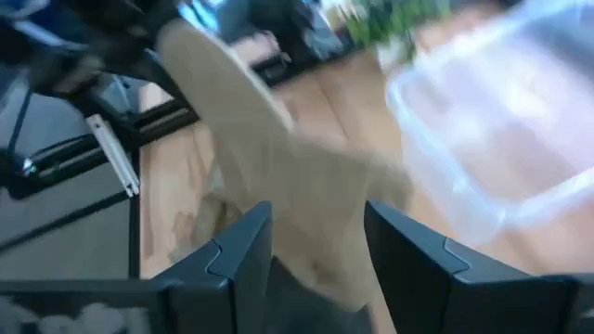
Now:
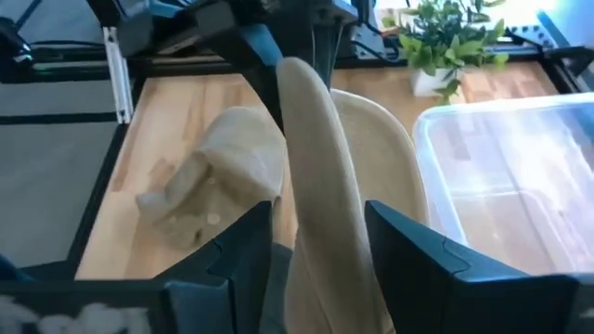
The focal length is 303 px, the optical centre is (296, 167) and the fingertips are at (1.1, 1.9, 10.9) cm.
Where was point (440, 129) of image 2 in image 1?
[413, 87]
